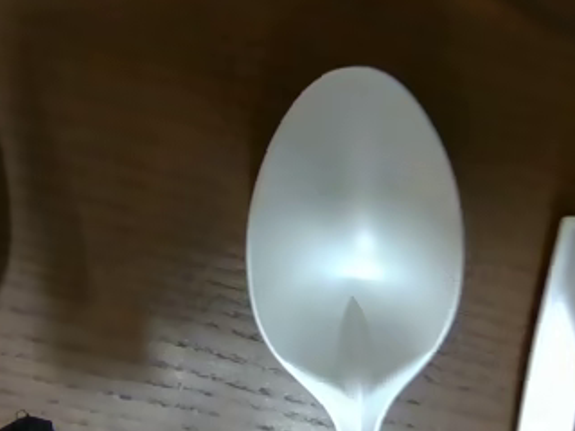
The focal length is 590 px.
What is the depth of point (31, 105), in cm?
10.1
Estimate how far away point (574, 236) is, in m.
0.114
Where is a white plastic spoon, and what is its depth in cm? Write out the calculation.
Location: (354, 246)
Opposite edges: (256, 317), (453, 317)
Size in pixels = 453 − 256 = 197 px
True size ≈ 3.7 cm
Depth = focal length × true size / size in pixels = 590 × 3.7 / 197 = 11.1 cm
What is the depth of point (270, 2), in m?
0.098
